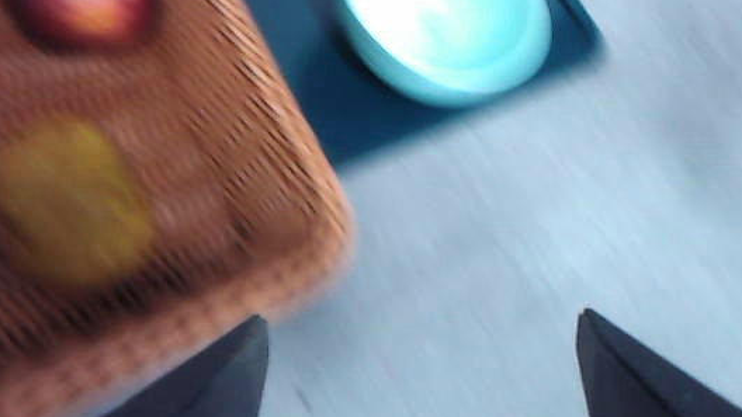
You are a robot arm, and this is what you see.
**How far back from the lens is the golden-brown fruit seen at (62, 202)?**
About 24.4 centimeters.

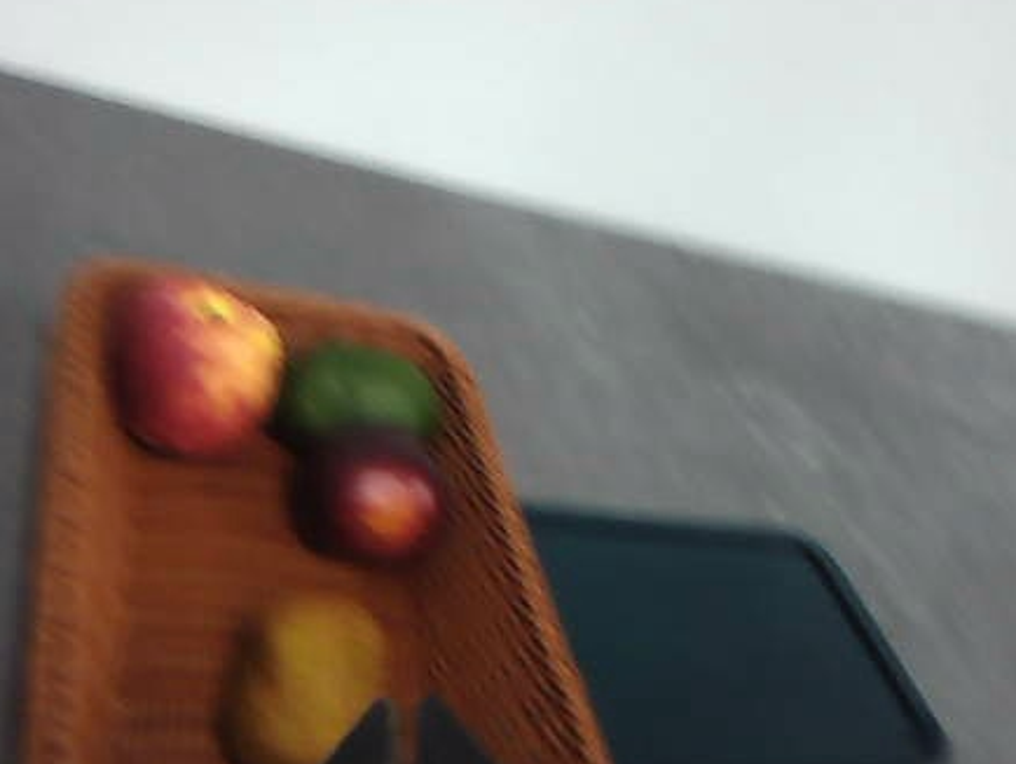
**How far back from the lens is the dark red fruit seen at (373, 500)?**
About 43.7 centimeters.

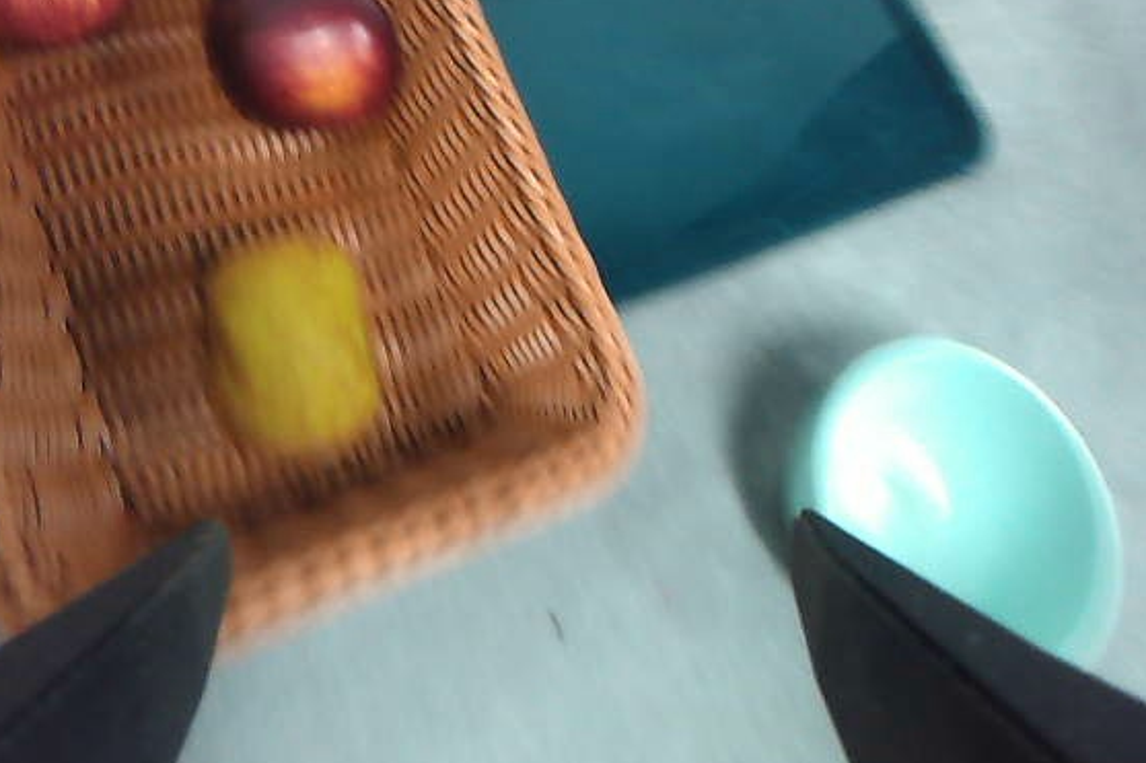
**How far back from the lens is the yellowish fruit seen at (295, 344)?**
About 28.6 centimeters.

